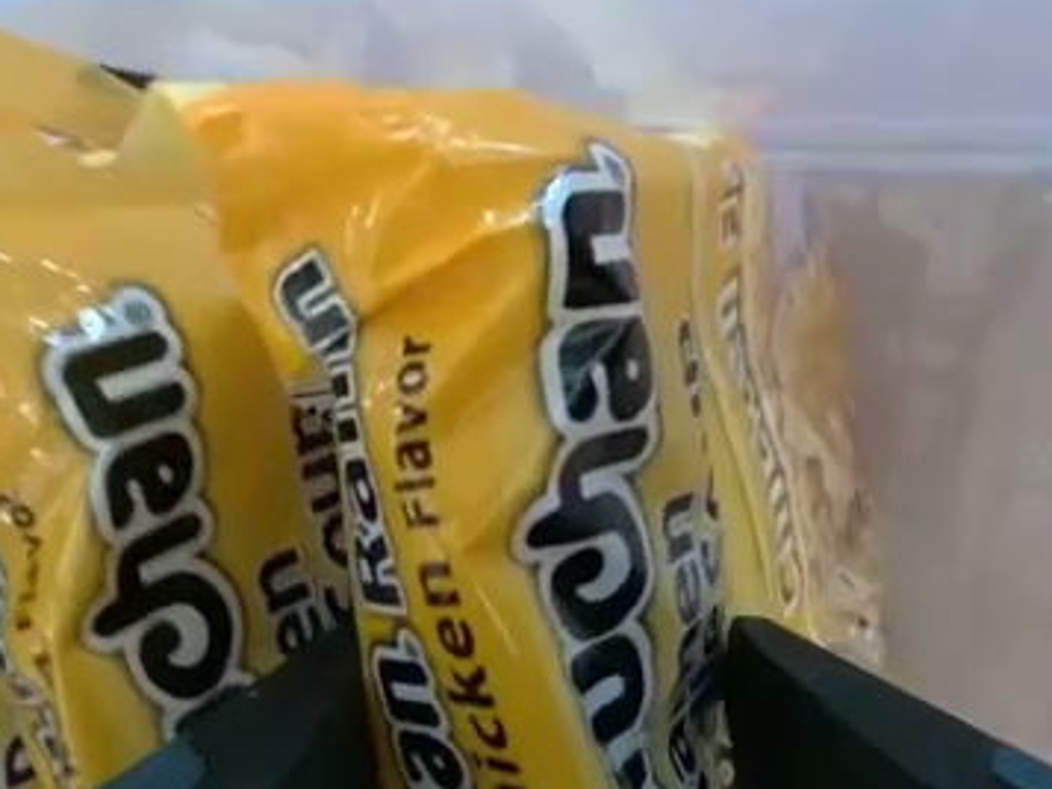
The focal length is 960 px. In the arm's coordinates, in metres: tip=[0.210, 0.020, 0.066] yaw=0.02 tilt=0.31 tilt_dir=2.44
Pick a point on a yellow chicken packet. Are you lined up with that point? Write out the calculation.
Yellow chicken packet: at (528, 507)
Spot straight below the gripper: (550, 653)
Gap right in the picture: about 0.002 m
Gap up in the picture: about 0.022 m
Picture right, in the arm's axes = (cos(yaw), sin(yaw)) = (cos(0.02), sin(0.02)) = (1.000, 0.020)
Picture up, in the arm's axes = (-sin(yaw), cos(yaw)) = (-0.020, 1.000)
Move = gap right * picture right + gap up * picture up = 0.002 * (1.000, 0.020) + 0.022 * (-0.020, 1.000) = (0.002, 0.022) m
Target = tip + move = (0.210, 0.020) + (0.002, 0.022) = (0.212, 0.042) m
Length of the move = sqrt(0.002^2 + 0.022^2) = 0.022 m
Lined up (within 0.02 m)? 0.022 >= 0.02, so no
